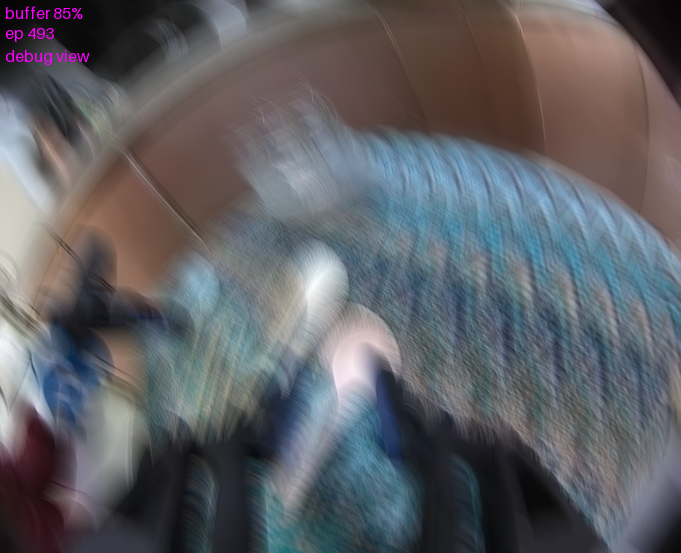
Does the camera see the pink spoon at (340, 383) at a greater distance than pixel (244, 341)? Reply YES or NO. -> NO
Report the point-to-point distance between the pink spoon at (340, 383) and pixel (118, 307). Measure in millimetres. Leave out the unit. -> 227
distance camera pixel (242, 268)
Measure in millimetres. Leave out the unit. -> 336
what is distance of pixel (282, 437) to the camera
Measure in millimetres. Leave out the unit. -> 72
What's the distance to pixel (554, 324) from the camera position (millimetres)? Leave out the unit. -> 132
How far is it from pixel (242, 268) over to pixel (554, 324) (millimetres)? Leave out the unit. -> 347
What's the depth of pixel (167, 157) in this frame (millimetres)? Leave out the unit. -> 349
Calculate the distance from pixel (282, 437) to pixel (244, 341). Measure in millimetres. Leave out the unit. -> 192
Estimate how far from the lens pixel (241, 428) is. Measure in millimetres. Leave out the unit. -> 70
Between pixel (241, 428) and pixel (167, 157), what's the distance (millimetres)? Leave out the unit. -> 487
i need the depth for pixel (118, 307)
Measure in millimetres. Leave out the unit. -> 195
